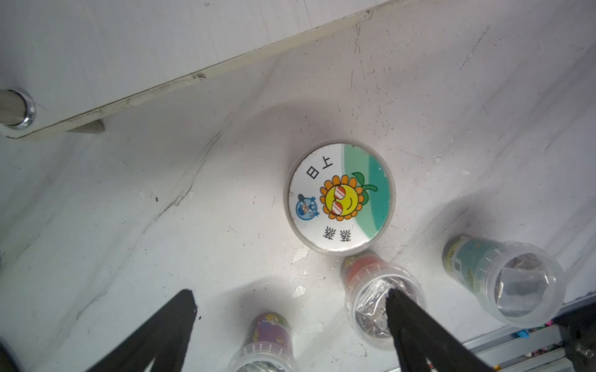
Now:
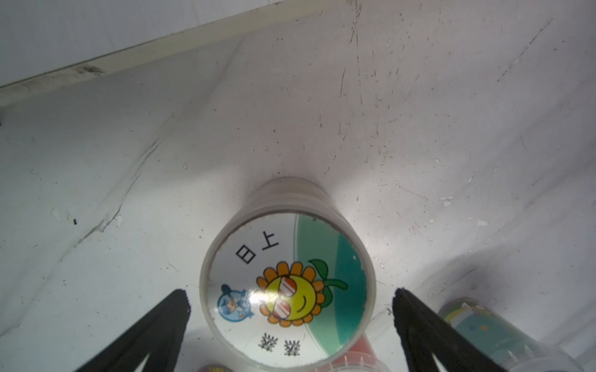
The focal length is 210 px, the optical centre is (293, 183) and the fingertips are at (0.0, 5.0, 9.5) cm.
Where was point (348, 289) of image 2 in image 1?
[377, 190]
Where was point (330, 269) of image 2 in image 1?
[365, 178]
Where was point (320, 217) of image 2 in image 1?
[356, 145]
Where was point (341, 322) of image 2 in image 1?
[376, 214]
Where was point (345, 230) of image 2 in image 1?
[372, 152]
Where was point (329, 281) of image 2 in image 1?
[365, 186]
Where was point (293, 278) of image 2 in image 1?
[342, 186]
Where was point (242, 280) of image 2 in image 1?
[311, 190]
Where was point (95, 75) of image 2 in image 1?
[199, 80]
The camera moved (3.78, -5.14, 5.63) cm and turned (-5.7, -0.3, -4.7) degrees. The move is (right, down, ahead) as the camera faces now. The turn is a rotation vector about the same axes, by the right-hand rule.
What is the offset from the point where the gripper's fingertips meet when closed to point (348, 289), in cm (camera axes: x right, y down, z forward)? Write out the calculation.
Match in image 1: (377, 190)
Lens distortion: small
With the camera's turn undone = (377, 190) rotated by (5.7, 0.3, 4.7) degrees = (378, 176)
Shift in y = 176 - 289 = -113 px
Pixels from centre = 176 - 183 = -7 px
Depth = (focal length · move down - pixels from centre · move ahead) / shift = (210 · (-5.14) - (-7) · 5.63) / (-113) = (-1079.4 - (-39.41)) / (-113) = -1039.99 / (-113) = 9.2 cm
Right of the camera ≈ 2.4 cm
Down from the camera ≈ 4.4 cm
From the fingertips = (right, down, depth) - fingertips = (2.4, 4.4, 9.2) - (0.0, 5.0, 9.5) = (2.4, -0.6, -0.3) cm
Would the fingertips close on that exact spot? maybe
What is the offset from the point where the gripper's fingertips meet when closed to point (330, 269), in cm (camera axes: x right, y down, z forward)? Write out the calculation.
Match in image 1: (365, 178)
Lens distortion: small
With the camera's turn undone = (365, 178) rotated by (5.7, 0.3, 4.7) degrees = (368, 163)
Shift in y = 163 - 269 = -106 px
Pixels from centre = 163 - 183 = -20 px
Depth = (focal length · move down - pixels from centre · move ahead) / shift = (210 · (-5.14) - (-20) · 5.63) / (-106) = (-1079.4 - (-112.6)) / (-106) = -966.8 / (-106) = 9.1 cm
Right of the camera ≈ 1.6 cm
Down from the camera ≈ 3.5 cm
From the fingertips = (right, down, depth) - fingertips = (1.6, 3.5, 9.1) - (0.0, 5.0, 9.5) = (1.6, -1.5, -0.4) cm
Would the fingertips close on that exact spot? maybe
